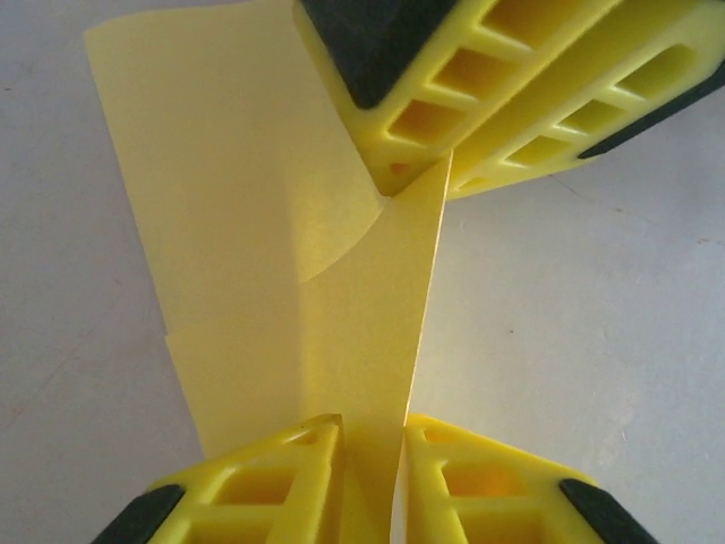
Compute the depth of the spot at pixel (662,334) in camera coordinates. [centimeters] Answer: 11.8 cm
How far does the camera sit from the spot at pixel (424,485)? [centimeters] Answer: 6.3 cm
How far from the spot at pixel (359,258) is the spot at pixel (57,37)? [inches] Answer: 5.1 in
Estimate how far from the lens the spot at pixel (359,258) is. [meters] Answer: 0.116 m
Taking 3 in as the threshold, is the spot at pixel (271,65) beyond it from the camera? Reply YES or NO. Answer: YES
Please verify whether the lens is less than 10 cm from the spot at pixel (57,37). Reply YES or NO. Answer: NO
